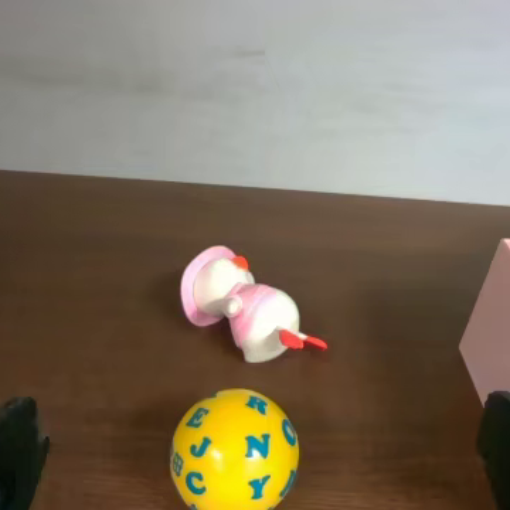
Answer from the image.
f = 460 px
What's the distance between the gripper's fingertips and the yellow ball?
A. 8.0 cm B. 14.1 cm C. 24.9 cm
B.

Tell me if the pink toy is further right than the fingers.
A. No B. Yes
A.

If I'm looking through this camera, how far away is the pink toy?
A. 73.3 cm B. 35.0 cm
B.

